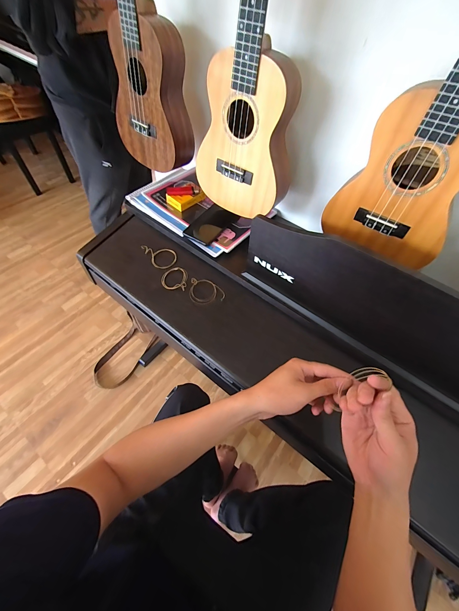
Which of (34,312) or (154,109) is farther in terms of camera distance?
(34,312)

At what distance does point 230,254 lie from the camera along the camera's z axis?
599 millimetres

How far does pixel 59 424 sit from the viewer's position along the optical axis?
1065 mm

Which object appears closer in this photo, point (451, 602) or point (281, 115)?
point (281, 115)

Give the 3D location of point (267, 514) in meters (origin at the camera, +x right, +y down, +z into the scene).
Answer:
(0.092, 0.509, 0.618)

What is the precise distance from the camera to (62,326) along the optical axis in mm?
1360

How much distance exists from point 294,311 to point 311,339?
0.220 ft

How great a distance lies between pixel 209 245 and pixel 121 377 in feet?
2.95

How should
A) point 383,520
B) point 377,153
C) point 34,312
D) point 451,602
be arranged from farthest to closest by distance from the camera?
1. point 34,312
2. point 451,602
3. point 377,153
4. point 383,520

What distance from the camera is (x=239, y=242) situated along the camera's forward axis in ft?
1.98

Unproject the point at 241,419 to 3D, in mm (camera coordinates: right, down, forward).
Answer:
(17, 157, 349)

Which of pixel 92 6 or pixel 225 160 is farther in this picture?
pixel 92 6

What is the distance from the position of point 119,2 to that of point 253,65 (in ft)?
0.97

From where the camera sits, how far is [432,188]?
37.5cm

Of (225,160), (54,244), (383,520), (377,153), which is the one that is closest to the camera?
(383,520)

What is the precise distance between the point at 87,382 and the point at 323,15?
138.7 centimetres

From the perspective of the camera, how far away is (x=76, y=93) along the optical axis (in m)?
0.83

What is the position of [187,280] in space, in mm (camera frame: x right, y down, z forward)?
(-98, -58, 588)

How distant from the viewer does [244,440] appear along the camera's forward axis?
1.08m

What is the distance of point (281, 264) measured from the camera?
1.723 ft

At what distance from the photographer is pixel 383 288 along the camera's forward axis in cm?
41.2

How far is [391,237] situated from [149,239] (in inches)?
20.72

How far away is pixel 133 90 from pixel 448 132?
1.944 feet
